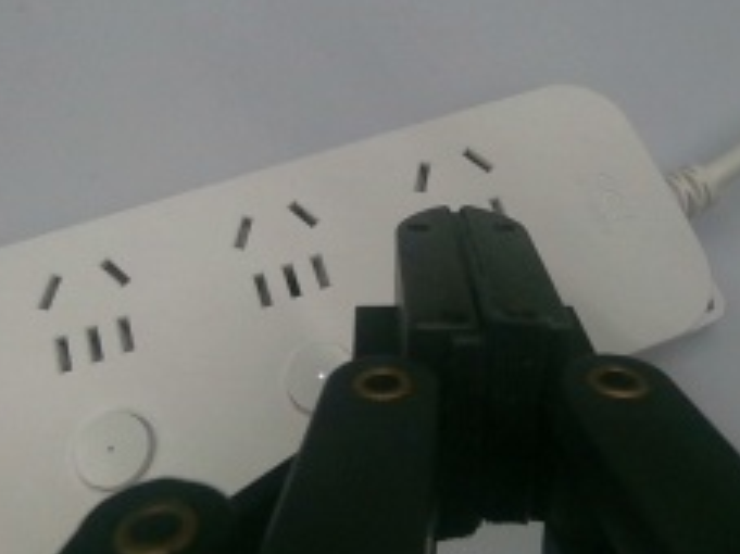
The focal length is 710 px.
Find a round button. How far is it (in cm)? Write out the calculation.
Pixel: (112, 448)
Edge pixels: (77, 468), (153, 431)
Size in pixels = sqrt((153 - 77)**2 + (468 - 431)**2) = 85 px
Physical size ~ 1.5 cm
Distance from the camera = focal length * physical size / size in pixels = 710 * 1.5 / 85 = 12.5 cm
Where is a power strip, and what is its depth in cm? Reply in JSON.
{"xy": [105, 356], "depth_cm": 14.1}
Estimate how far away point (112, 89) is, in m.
0.204
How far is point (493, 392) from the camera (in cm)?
7.9
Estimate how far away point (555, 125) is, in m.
0.167
